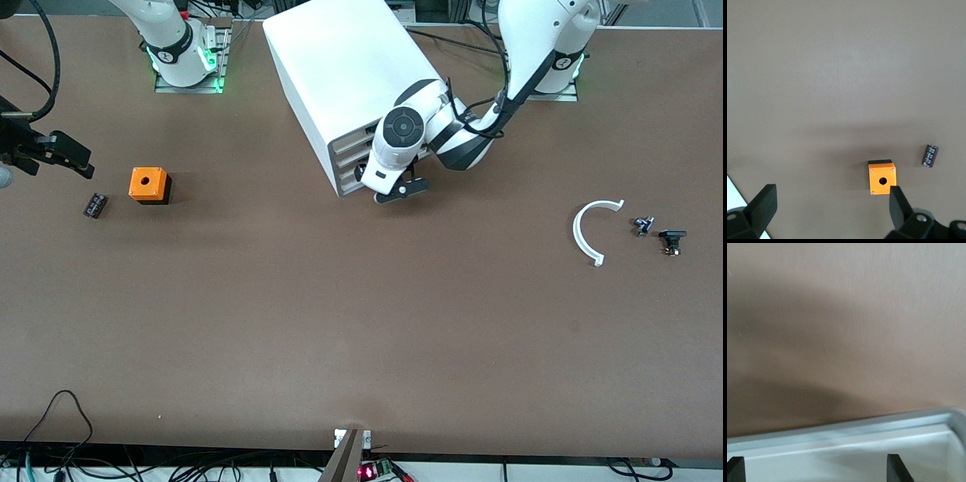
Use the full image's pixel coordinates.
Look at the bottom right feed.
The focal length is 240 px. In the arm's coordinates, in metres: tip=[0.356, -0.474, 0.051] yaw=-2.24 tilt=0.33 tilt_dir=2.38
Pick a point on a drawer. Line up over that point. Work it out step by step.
Drawer: at (819, 435)
Going straight down, the gripper lands at: (822, 412)
Gap right in the image ≈ -0.003 m
Gap up in the image ≈ -0.012 m
Image right, in the arm's axes = (cos(yaw), sin(yaw)) = (cos(-2.24), sin(-2.24)) = (-0.620, -0.784)
Image up, in the arm's axes = (-sin(yaw), cos(yaw)) = (0.784, -0.620)
Move = gap right · image right + gap up · image up = -0.003 · (-0.620, -0.784) + (-0.012) · (0.784, -0.620) = (-0.008, 0.010) m
New position = tip + move = (0.356, -0.474) + (-0.008, 0.010) = (0.348, -0.464) m
Distance to move = √((-0.008)² + 0.010²) = 0.013 m
Lined up to begin with (within 0.02 m)? 0.013 < 0.02, so yes
